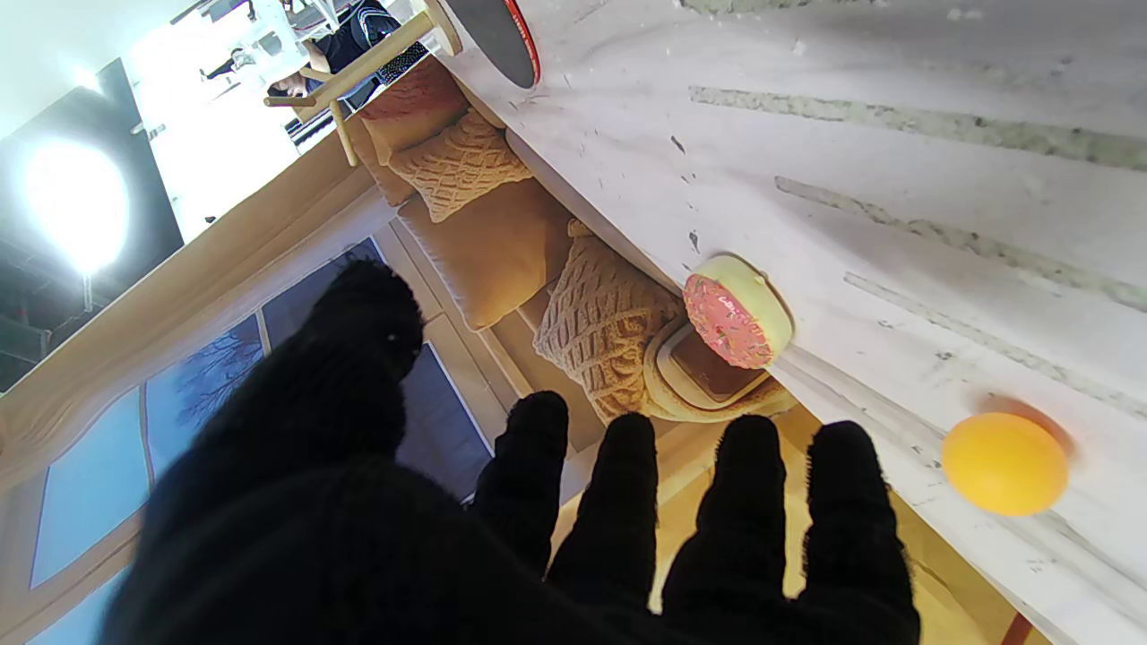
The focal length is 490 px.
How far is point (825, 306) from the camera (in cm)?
26.4
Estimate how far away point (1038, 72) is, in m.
0.112
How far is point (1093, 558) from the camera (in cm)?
21.6
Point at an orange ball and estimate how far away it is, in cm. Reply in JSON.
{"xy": [1004, 462], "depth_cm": 18.3}
